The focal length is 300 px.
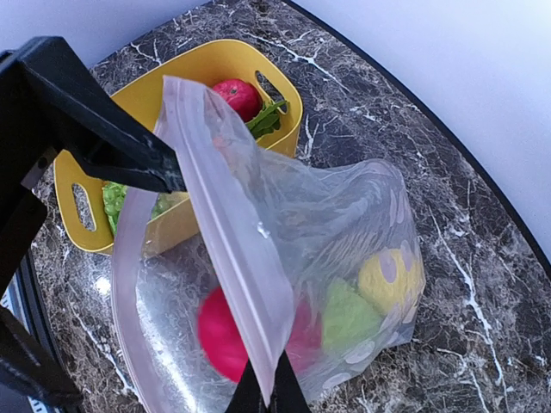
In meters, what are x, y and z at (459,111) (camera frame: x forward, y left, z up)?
(0.384, -0.305, 0.152)

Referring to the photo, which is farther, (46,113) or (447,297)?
(447,297)

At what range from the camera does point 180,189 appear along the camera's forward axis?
0.304ft

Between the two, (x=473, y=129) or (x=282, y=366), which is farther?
(x=473, y=129)

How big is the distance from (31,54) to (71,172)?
12.98 inches

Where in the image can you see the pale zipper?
(232, 250)

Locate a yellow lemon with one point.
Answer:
[387, 275]

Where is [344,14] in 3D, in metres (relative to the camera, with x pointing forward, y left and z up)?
(0.481, -0.152, 0.378)

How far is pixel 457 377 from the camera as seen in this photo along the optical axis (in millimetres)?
282

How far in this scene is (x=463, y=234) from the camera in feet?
1.14

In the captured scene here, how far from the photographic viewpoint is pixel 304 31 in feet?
1.71

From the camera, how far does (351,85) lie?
45.5 centimetres

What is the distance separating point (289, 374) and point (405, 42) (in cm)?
51.0

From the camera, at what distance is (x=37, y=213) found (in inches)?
4.15

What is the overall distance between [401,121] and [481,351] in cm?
36.1

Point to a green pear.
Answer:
[349,314]

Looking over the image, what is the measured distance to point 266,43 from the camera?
0.52m

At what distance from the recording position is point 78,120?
0.263 feet

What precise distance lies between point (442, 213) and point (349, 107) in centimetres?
21.6
